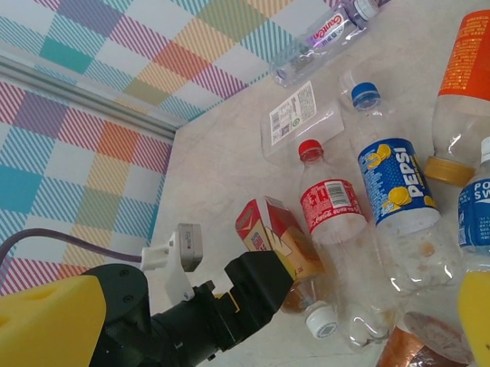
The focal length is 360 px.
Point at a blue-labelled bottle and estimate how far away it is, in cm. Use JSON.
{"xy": [419, 254], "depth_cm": 33.4}
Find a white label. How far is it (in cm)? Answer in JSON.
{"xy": [287, 118], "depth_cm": 49.0}
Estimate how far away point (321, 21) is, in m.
0.496
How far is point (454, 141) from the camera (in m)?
0.311
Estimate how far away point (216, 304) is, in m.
0.313
